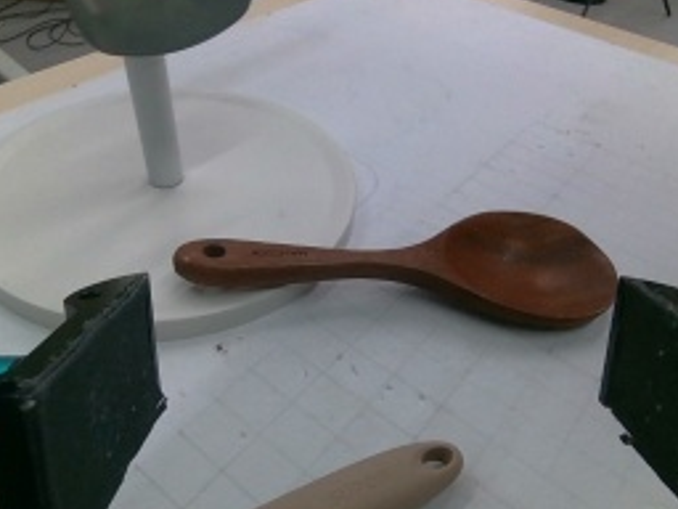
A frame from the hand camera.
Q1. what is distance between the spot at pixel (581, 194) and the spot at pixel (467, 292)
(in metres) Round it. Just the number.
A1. 0.14

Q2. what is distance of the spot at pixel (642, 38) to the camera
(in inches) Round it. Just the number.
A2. 23

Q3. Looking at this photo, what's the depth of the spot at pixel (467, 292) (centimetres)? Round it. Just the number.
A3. 26

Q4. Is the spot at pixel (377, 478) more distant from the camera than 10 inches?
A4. No

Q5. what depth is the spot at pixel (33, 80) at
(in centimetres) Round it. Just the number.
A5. 42

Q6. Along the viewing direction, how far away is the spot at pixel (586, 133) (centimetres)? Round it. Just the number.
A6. 42

